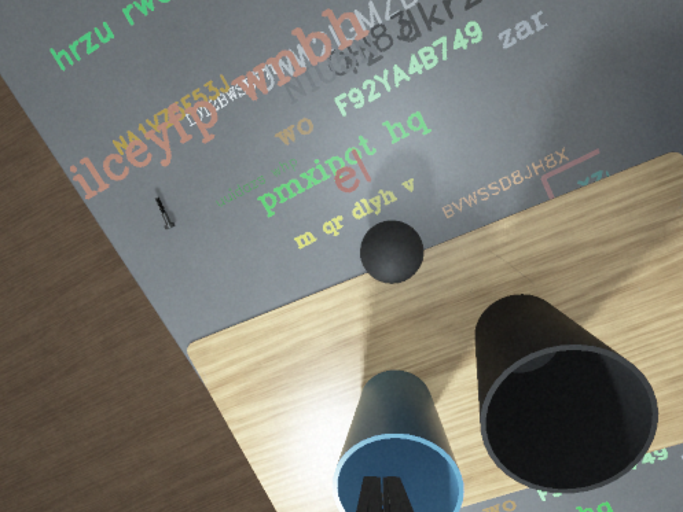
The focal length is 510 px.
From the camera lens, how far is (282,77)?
341 mm

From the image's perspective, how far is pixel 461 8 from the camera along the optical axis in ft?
1.048

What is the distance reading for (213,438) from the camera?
1.420 meters

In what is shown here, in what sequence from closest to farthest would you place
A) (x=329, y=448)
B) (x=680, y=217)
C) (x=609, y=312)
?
(x=680, y=217) → (x=609, y=312) → (x=329, y=448)

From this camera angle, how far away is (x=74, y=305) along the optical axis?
1342 mm

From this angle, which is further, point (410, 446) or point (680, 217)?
point (410, 446)

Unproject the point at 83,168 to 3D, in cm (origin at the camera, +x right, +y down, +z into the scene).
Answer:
(-18.7, -6.4, 37.2)

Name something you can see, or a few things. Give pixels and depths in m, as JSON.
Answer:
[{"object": "ball", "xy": [392, 251], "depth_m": 0.323}, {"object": "cup", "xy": [558, 400], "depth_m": 0.342}, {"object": "bolt", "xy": [165, 214], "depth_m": 0.370}]

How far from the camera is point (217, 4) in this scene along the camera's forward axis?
1.089 ft

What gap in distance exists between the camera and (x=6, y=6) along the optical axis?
344mm

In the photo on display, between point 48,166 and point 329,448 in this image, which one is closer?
point 329,448

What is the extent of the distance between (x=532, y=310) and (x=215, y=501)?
1425 millimetres

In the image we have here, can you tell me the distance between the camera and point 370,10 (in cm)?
32.4

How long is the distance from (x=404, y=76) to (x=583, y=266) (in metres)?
0.180

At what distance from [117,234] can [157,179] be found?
0.179ft

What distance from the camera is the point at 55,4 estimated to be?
34.1cm

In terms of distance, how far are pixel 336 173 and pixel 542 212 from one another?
0.143 meters

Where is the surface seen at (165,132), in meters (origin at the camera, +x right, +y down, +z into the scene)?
(-0.123, -0.087, 0.359)
